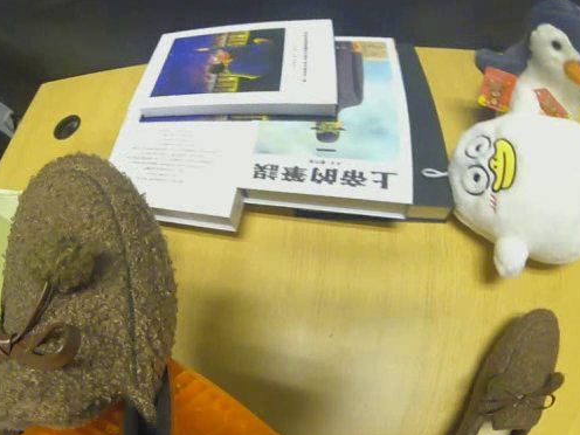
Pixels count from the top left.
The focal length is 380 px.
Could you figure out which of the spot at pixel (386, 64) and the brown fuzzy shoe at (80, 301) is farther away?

the spot at pixel (386, 64)

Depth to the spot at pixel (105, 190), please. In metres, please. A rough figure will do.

0.12 metres

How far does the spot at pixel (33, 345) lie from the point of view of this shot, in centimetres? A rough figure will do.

10 centimetres

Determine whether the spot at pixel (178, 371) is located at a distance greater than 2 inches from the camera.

yep

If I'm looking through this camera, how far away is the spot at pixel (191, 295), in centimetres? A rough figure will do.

40 centimetres

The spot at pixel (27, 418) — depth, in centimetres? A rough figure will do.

8 centimetres

